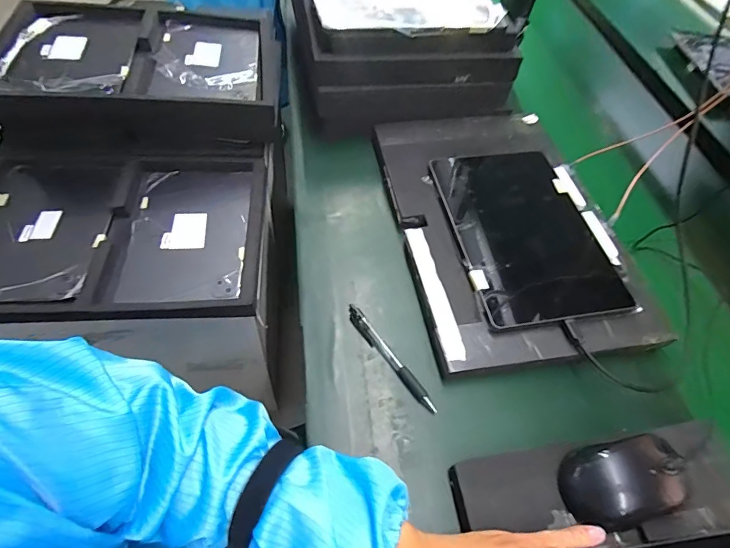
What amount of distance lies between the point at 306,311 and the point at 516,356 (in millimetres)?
227

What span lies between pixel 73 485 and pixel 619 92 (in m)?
2.110

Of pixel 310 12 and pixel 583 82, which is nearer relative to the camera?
pixel 310 12

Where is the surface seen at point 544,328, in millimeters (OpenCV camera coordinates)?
(191, 58, 441)

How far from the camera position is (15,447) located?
21.0 centimetres

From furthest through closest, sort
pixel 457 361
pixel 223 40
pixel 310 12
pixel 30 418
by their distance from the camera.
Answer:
pixel 223 40 > pixel 310 12 > pixel 457 361 > pixel 30 418

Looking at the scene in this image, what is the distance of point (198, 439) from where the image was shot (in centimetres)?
30.2

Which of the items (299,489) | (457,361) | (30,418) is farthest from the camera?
(457,361)

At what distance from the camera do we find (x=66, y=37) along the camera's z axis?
681mm

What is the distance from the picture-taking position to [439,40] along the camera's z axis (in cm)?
56.2

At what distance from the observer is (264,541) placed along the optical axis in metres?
0.284

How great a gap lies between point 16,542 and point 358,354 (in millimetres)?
292

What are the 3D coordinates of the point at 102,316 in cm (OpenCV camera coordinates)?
(-34.0, 5.5, 53.8)

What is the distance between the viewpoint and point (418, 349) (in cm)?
44.9

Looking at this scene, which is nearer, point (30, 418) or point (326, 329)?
point (30, 418)

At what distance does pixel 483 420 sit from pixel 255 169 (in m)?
0.529

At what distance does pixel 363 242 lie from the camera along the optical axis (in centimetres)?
52.7

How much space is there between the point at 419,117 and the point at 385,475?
0.490m

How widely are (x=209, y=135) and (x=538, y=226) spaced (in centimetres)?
53.3

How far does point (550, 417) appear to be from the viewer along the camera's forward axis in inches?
16.23

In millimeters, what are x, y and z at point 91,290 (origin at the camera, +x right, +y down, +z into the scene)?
(-368, 22, 559)

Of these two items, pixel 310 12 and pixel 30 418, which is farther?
pixel 310 12

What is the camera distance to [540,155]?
0.577m
